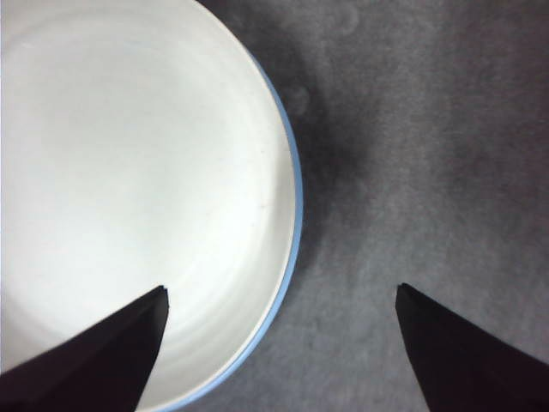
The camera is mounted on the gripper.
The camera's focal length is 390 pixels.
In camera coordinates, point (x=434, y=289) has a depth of 17 centimeters.
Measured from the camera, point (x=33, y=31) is 20 centimeters away.
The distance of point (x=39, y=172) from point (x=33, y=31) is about 7 centimeters.
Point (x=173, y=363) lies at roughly 19 centimeters from the camera.
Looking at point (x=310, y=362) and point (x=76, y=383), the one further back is point (x=310, y=362).
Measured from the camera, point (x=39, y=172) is 21 centimeters away.
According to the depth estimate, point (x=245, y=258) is 18 centimeters from the camera.
